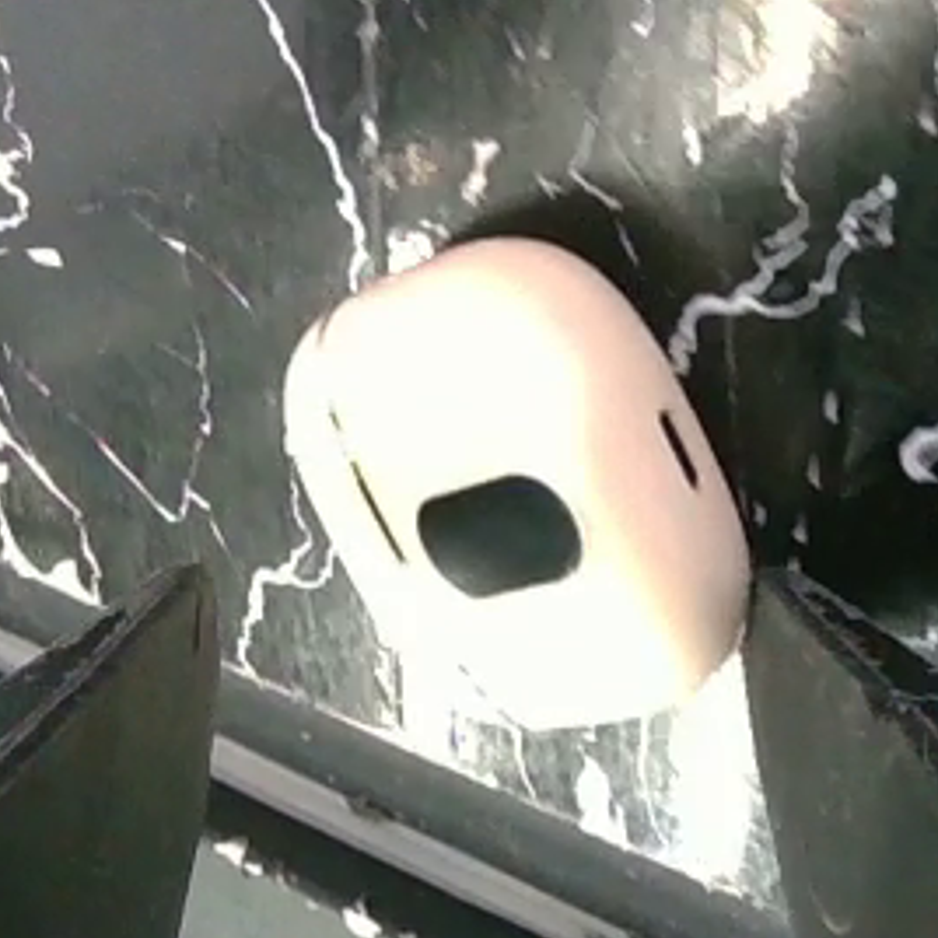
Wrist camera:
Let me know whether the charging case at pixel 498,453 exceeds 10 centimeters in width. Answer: no
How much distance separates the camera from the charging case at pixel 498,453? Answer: about 0.133 meters
